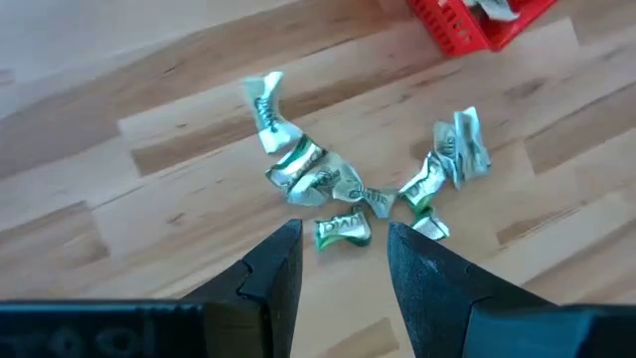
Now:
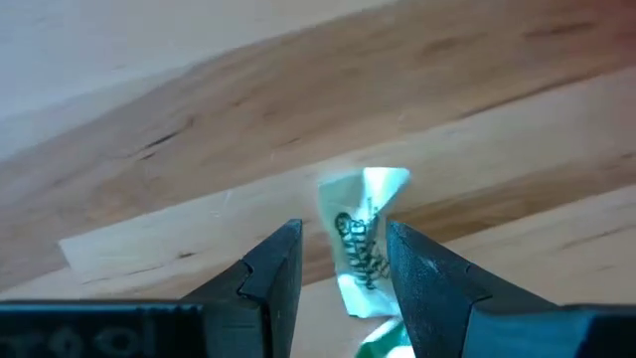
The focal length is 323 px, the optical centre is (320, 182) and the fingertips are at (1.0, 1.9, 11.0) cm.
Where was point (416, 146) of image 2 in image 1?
[285, 69]
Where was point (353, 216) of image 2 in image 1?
[262, 98]
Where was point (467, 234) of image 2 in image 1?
[317, 109]
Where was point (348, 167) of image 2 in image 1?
[256, 78]
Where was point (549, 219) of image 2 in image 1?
[354, 101]
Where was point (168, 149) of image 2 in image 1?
[173, 74]
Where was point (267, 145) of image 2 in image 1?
[218, 70]
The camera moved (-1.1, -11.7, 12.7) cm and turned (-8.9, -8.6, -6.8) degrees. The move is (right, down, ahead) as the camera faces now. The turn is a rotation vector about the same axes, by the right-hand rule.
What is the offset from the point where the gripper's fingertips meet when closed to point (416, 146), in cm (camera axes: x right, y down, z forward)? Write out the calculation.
Same point in image 1: (285, 69)
Lens distortion: small
Corrected for the turn = (285, 69) rotated by (8.9, 8.6, 6.8) degrees = (351, 9)
Shift in y = 9 - 146 = -137 px
Pixels from centre = 9 - 182 = -173 px
Depth = (focal length * move down - pixels from centre * move ahead) / shift = (323 * (-11.7) - (-173) * 12.7) / (-137) = (-3779.1 - (-2197.1)) / (-137) = -1582 / (-137) = 11.5 cm
Right of the camera = (x - centre x) * depth / focal length = (416 - 320) * 11.5 / 323 = 3.4 cm
Down from the camera = (y - centre y) * depth / focal length = (146 - 182) * 11.5 / 323 = -1.3 cm
Offset = (right, down, depth) - fingertips = (3.4, -1.3, 11.5) - (1.0, 1.9, 11.0) = (2.4, -3.2, 0.5) cm
Is that point where the fingertips would close? no
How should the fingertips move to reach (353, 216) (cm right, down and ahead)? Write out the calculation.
Same point in image 1: (262, 98)
Lens distortion: small
Corrected for the turn = (262, 98) rotated by (8.9, 8.6, 6.8) degrees = (323, 40)
Shift in y = 40 - 216 = -176 px
Pixels from centre = 40 - 182 = -142 px
Depth = (focal length * move down - pixels from centre * move ahead) / shift = (323 * (-11.7) - (-142) * 12.7) / (-176) = (-3779.1 - (-1803.4)) / (-176) = -1975.7 / (-176) = 11.2 cm
Right of the camera = (x - centre x) * depth / focal length = (353 - 320) * 11.2 / 323 = 1.1 cm
Down from the camera = (y - centre y) * depth / focal length = (216 - 182) * 11.2 / 323 = 1.2 cm
Offset = (right, down, depth) - fingertips = (1.1, 1.2, 11.2) - (1.0, 1.9, 11.0) = (0.1, -0.7, 0.2) cm
Is that point where the fingertips would close? yes
